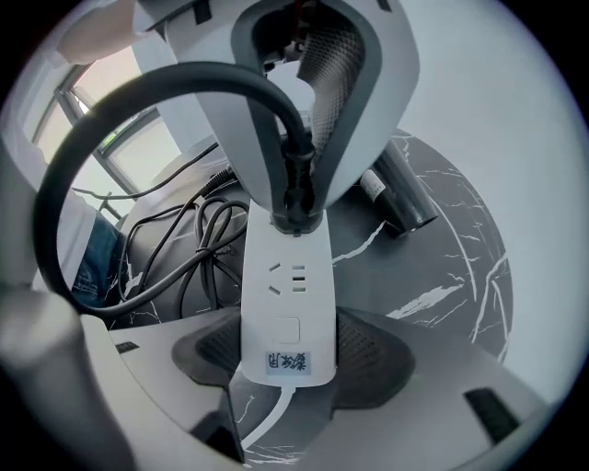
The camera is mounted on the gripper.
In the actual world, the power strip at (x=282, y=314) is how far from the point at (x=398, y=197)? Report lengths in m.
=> They're about 0.13 meters apart.
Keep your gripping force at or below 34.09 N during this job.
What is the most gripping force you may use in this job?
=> I may use at most 34.09 N of gripping force.
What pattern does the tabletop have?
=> White marble-like veins
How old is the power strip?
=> Can't tell from the photo.
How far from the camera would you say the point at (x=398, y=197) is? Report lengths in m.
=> Close to 0.10 meters.
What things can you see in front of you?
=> I can see a white power strip, black cables, a black cylindrical object, a dark round table, a window and part of a person.
